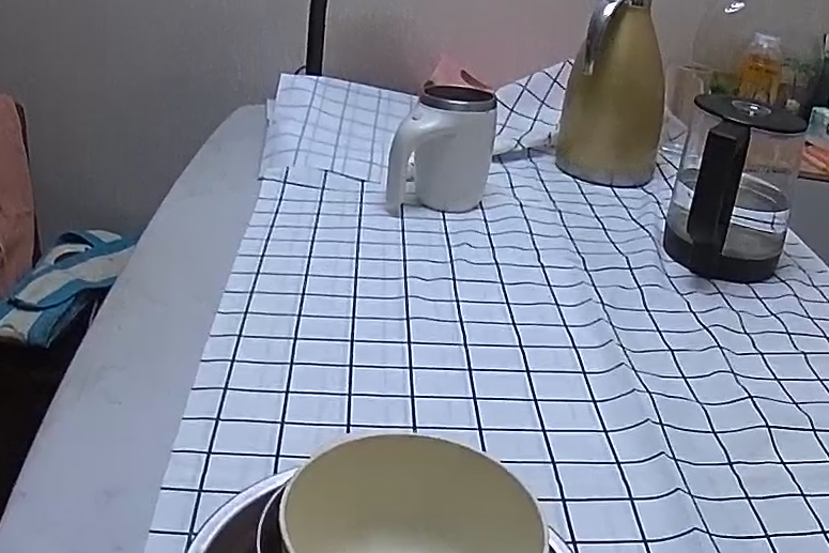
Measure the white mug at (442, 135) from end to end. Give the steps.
Actual size ≈ 14.5 cm
Edges: (435, 209), (448, 85)
Size in pixels = √((448 − 435)² + (209 − 85)²) = 125 px
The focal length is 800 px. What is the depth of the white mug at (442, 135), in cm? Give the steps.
Distance from the camera = focal length × actual size / size in pixels = 800 × 14.5 / 125 = 92.8 cm
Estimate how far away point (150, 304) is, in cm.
69.3
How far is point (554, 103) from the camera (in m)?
1.226
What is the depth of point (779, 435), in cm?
60.4
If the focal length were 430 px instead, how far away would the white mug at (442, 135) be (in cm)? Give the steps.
Distance from the camera = focal length × actual size / size in pixels = 430 × 14.5 / 125 = 49.9 cm
